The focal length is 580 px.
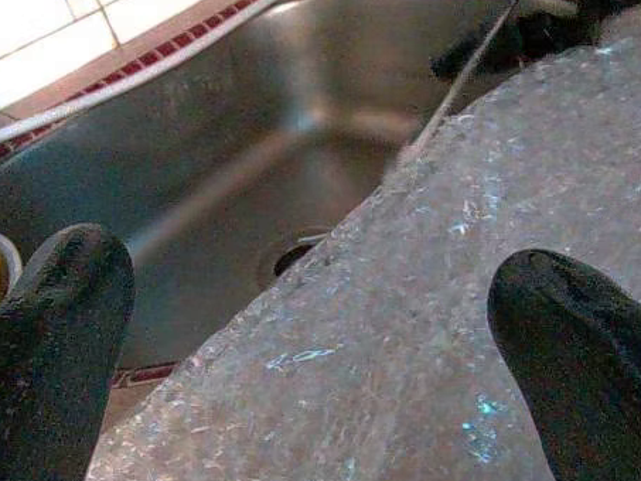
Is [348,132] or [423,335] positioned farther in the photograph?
[348,132]

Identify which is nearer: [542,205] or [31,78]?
[542,205]

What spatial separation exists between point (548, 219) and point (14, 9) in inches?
19.08

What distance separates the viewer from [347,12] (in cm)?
55.0

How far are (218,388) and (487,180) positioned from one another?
121 millimetres

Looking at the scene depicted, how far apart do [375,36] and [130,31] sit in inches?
9.55

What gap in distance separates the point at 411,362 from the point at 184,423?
0.221ft

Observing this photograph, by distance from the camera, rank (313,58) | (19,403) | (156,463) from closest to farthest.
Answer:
(19,403) → (156,463) → (313,58)

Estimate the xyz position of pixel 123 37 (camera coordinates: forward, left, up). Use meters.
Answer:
(0.557, 0.195, 0.202)

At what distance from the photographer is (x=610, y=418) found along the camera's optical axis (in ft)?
0.240

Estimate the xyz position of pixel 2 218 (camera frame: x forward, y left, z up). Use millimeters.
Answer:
(417, 241, 17)

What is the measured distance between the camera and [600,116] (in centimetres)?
22.7

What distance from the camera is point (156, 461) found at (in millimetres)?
157

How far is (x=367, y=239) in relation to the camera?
0.205 meters

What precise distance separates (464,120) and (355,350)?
0.121m

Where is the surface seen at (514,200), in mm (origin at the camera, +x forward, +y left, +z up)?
(203, -67, 14)

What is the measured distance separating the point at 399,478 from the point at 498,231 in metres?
0.091

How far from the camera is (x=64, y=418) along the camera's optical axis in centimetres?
6.9

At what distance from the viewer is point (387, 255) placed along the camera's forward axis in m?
0.197

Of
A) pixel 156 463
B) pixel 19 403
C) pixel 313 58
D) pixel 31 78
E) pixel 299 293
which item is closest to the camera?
pixel 19 403

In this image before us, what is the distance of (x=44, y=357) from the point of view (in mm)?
65

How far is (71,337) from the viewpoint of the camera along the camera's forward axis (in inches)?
2.83

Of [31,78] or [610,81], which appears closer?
[610,81]
